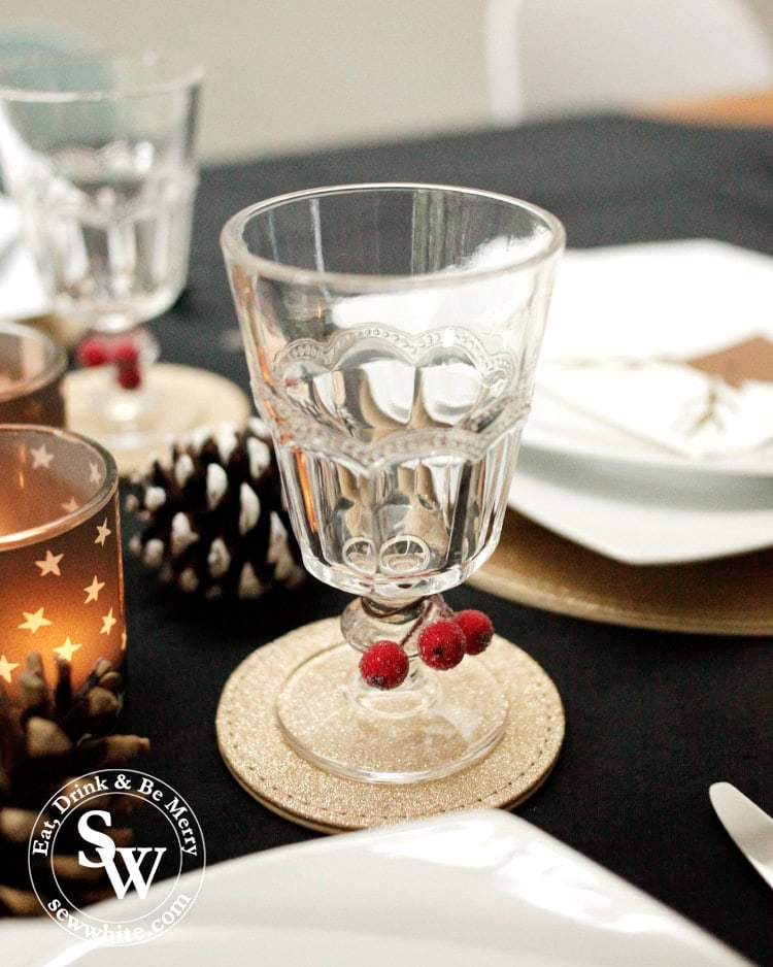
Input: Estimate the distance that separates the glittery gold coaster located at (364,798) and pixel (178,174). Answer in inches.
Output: 12.3 inches
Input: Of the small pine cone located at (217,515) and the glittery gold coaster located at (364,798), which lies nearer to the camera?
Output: The glittery gold coaster
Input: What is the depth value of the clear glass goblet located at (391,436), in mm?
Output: 442 millimeters
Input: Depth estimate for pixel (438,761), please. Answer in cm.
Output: 45.7 centimeters
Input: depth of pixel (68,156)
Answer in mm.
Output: 638 millimeters
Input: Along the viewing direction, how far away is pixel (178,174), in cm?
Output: 67.0 centimeters
